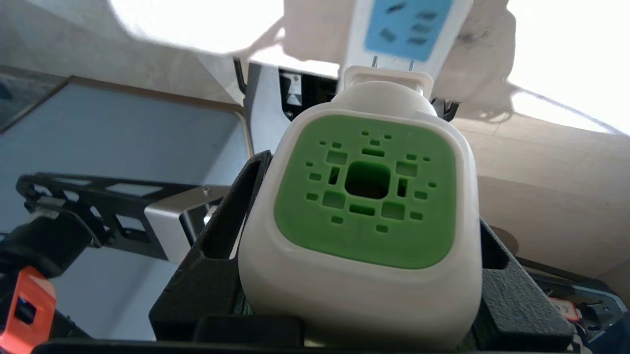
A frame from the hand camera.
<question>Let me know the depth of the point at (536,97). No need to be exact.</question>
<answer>Approx. 176 mm</answer>
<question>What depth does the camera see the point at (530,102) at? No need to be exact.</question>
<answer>Approx. 179 mm</answer>
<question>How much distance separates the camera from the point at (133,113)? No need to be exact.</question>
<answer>Approx. 1264 mm</answer>
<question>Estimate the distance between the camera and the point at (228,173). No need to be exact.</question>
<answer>Approx. 1140 mm</answer>
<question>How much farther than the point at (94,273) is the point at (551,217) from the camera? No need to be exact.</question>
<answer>Approx. 530 mm</answer>
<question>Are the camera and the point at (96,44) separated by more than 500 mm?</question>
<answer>Yes</answer>
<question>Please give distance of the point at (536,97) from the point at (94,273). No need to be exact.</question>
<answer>Approx. 1089 mm</answer>
